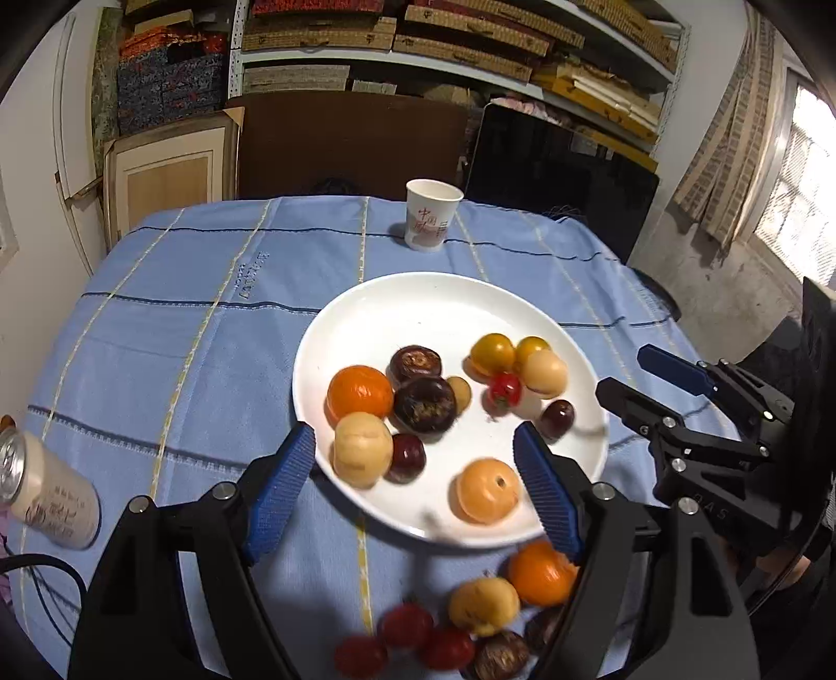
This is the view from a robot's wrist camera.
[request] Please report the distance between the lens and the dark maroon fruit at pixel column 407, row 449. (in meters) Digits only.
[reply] 0.193
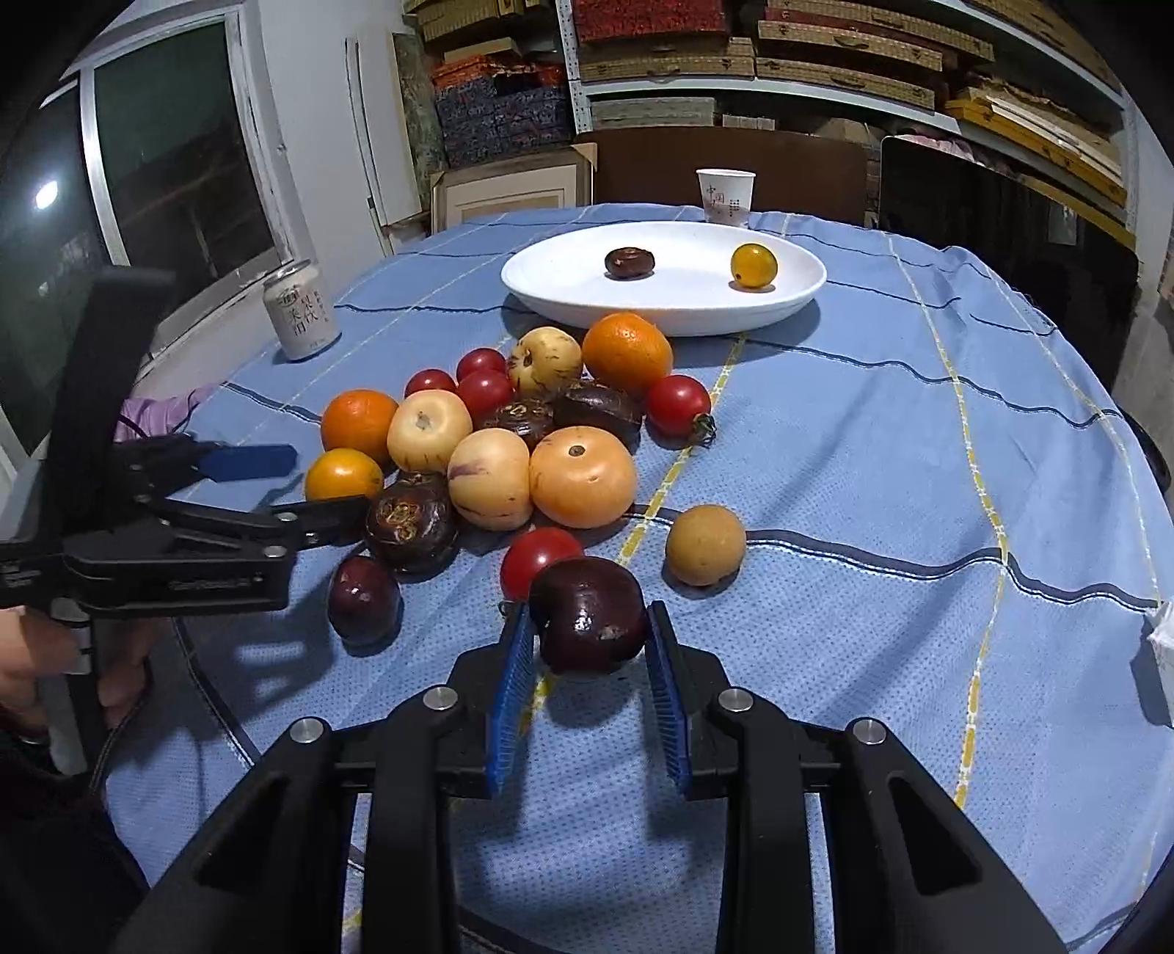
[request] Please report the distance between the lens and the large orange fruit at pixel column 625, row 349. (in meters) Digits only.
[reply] 0.209
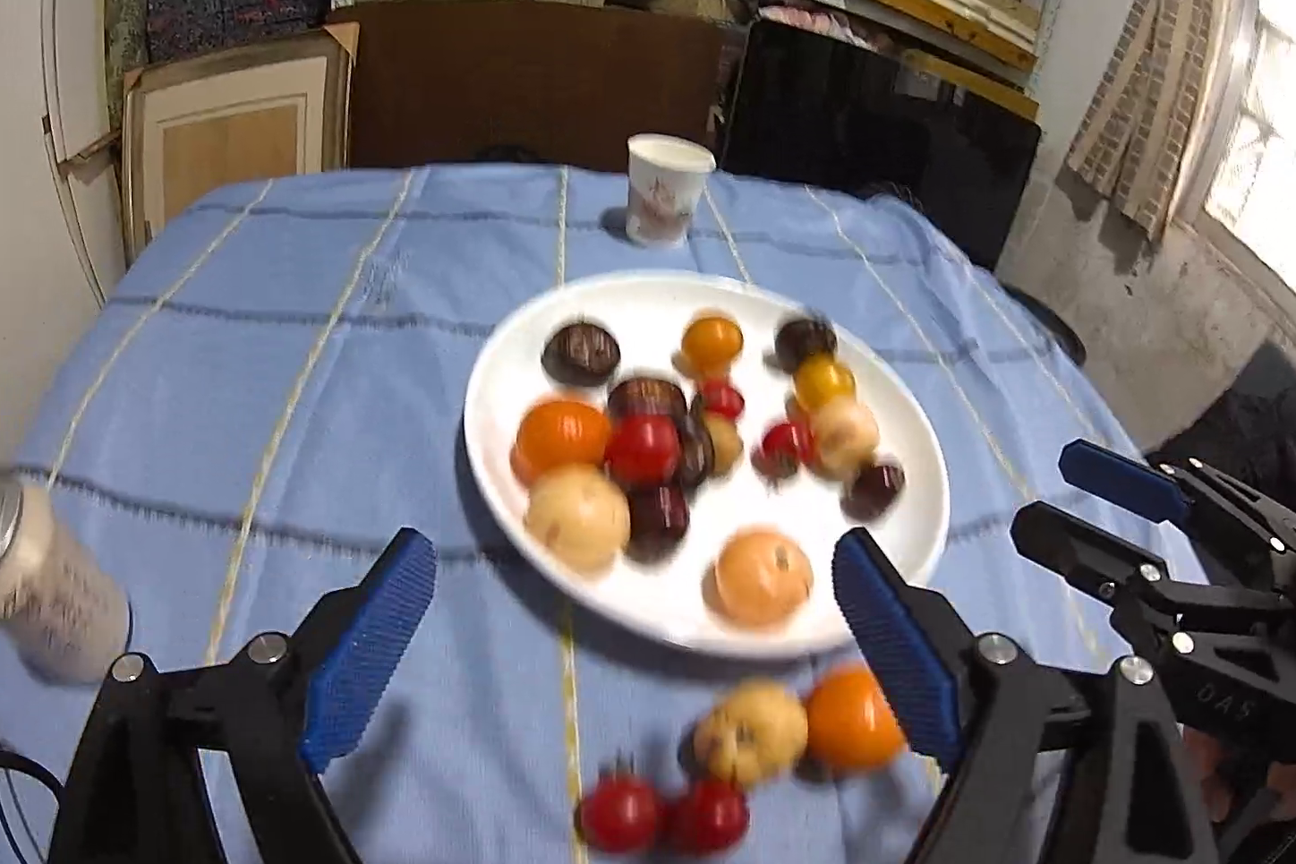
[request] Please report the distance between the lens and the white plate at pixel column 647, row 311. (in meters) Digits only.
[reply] 0.355
